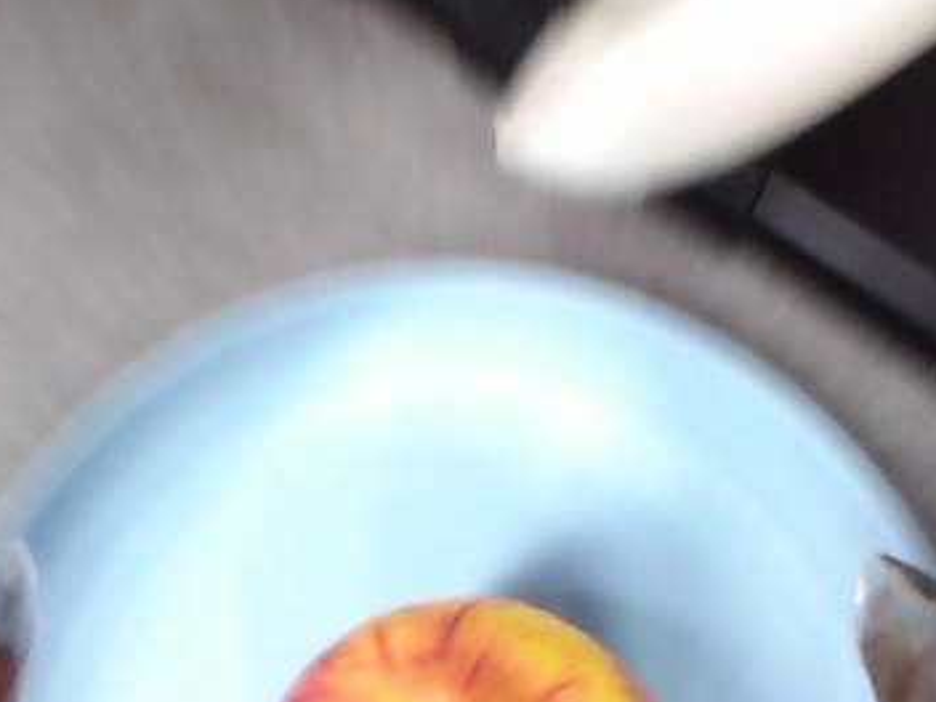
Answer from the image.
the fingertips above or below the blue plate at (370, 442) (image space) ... below
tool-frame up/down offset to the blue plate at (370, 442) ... 3.6cm down
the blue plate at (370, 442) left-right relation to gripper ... left
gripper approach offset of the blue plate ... 11.5cm
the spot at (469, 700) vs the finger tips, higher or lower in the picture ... lower
